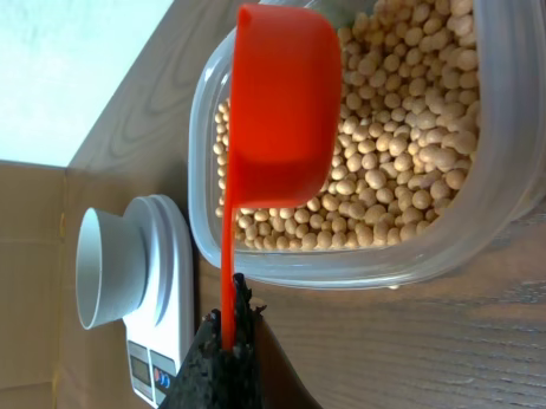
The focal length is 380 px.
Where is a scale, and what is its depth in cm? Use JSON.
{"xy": [160, 323], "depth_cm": 37.0}
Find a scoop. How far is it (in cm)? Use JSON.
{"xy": [286, 64], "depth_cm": 10.3}
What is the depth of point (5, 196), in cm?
106.0
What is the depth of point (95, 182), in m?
0.781
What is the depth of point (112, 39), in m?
0.538
